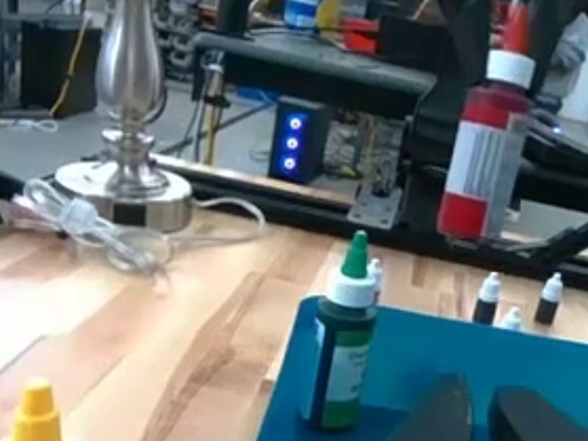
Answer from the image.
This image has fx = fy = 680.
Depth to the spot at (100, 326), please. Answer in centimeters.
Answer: The spot at (100, 326) sits about 51.8 centimeters away.
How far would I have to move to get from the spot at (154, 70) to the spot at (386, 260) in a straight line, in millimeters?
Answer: They're about 296 millimeters apart.
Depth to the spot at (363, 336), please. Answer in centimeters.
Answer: I'd estimate 38.2 centimeters.
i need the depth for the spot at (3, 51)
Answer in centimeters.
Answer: About 415.5 centimeters from the camera.
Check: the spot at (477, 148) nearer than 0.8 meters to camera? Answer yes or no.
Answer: Yes.
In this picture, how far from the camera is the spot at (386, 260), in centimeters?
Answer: 74.0 centimeters from the camera.
